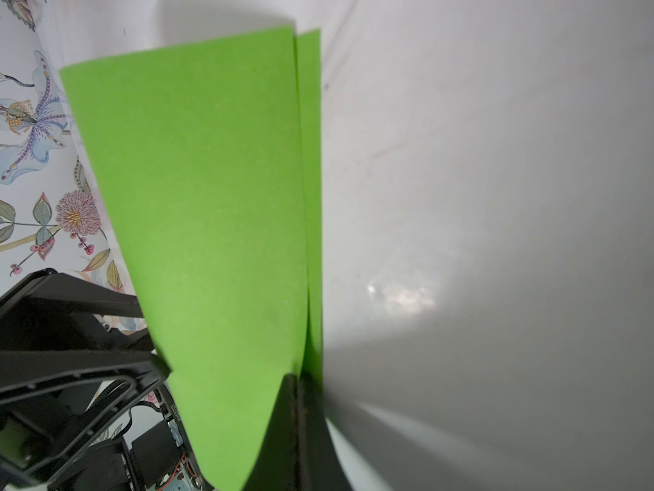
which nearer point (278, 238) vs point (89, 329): point (278, 238)
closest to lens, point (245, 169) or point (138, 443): point (245, 169)
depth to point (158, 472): 14.4 in
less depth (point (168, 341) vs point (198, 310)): point (198, 310)
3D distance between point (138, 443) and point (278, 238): 18.7 in
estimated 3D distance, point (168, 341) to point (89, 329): 2.5 in
